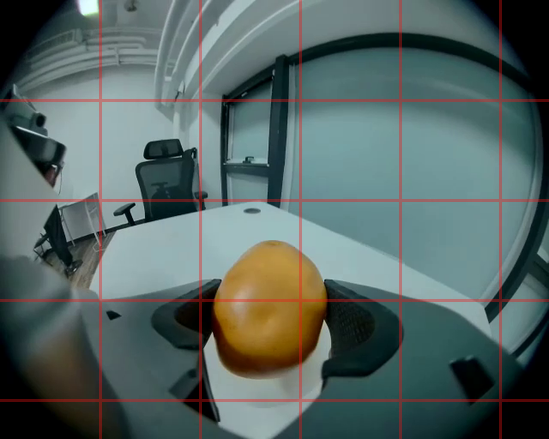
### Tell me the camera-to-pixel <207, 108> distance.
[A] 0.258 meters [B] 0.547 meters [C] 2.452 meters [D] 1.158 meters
[D] 1.158 meters

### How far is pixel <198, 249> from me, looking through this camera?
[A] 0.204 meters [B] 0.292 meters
[B] 0.292 meters

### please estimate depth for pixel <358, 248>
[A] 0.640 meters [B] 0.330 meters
[B] 0.330 meters

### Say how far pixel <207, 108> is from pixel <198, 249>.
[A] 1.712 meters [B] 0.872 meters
[A] 1.712 meters

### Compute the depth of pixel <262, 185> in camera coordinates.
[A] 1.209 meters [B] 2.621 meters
[A] 1.209 meters

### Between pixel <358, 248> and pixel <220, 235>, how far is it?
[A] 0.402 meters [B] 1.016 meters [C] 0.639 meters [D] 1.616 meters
[A] 0.402 meters

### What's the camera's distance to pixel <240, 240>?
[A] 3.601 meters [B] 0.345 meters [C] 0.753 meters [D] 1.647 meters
[B] 0.345 meters

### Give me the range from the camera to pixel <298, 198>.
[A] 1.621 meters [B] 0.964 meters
[B] 0.964 meters

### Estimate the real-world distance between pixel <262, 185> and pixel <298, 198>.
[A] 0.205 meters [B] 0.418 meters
[B] 0.418 meters

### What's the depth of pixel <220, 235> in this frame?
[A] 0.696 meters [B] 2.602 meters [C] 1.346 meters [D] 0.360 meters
[D] 0.360 meters

